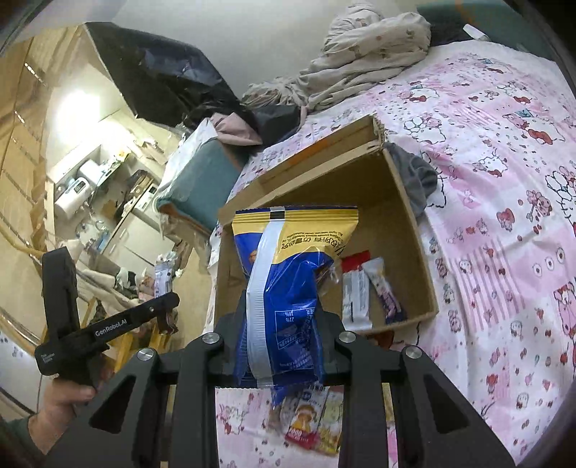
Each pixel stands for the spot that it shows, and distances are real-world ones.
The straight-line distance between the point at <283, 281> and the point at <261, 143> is 956 millimeters.
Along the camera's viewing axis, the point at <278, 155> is 787 millimeters out.
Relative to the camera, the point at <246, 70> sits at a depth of 1165 millimeters.
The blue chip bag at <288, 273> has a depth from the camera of 113 millimeters.
